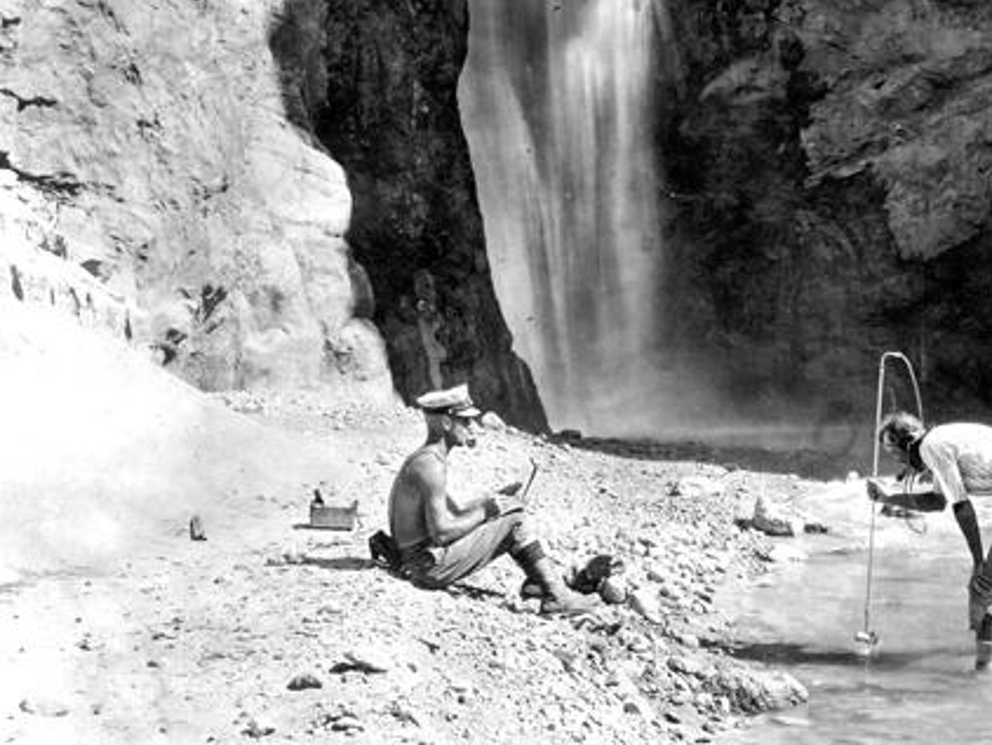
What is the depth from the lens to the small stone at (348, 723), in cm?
568.0
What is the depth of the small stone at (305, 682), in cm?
604.7
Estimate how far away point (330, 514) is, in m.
10.109
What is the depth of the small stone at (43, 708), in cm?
572.7
